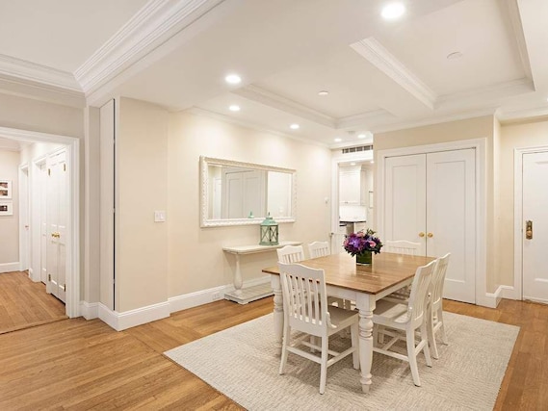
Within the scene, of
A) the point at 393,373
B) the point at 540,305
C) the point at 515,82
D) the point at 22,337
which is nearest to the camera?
the point at 393,373

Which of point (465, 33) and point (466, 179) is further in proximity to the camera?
point (466, 179)

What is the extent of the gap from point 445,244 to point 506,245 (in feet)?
3.08

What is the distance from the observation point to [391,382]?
2.43 meters

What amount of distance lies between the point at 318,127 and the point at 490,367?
3729 mm

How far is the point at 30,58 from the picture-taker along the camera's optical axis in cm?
305

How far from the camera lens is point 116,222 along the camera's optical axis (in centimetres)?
344

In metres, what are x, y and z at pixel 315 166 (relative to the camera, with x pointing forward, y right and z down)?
(6.23, 0.79, -0.74)

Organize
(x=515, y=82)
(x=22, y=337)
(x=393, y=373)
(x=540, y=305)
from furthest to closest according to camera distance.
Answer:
(x=540, y=305) → (x=515, y=82) → (x=22, y=337) → (x=393, y=373)

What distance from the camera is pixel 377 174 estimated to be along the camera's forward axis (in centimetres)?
522

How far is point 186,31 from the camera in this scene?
2.27 metres

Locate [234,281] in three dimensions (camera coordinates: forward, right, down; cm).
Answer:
(447, -56, 106)

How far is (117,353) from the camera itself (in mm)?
2827

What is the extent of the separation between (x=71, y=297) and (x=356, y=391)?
10.7 feet

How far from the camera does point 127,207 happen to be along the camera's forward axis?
3.42 m

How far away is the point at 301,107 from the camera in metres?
4.55

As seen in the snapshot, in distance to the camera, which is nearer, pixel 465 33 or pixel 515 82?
pixel 465 33

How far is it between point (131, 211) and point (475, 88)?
4.26 metres

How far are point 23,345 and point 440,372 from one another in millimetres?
3699

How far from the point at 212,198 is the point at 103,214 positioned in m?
1.37

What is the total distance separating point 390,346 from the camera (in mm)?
2905

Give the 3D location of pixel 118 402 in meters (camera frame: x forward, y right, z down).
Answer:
(2.14, -1.05, 1.34)

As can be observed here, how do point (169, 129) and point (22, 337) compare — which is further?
point (169, 129)
